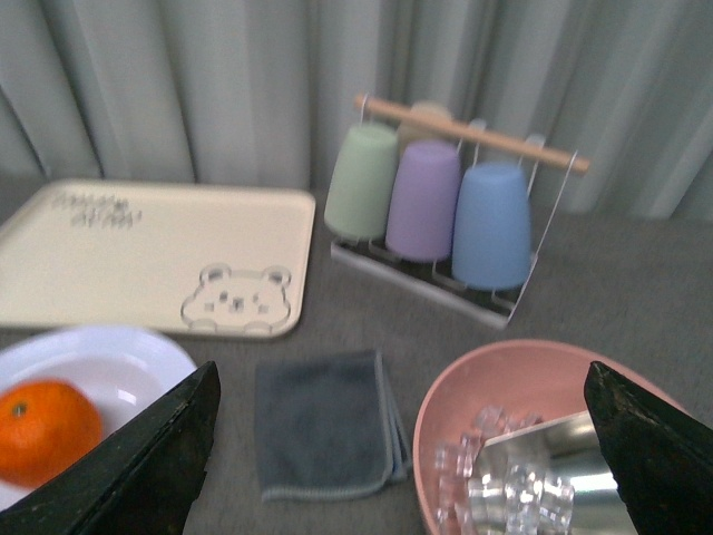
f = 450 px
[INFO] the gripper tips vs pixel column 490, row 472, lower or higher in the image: higher
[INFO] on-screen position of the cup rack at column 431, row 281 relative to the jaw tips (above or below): above
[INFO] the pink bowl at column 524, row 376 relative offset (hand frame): right 12.3 cm, down 17.5 cm, forward 18.6 cm
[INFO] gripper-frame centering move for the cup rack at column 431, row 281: right 7.7 cm, down 19.8 cm
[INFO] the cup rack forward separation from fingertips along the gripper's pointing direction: 36.8 cm
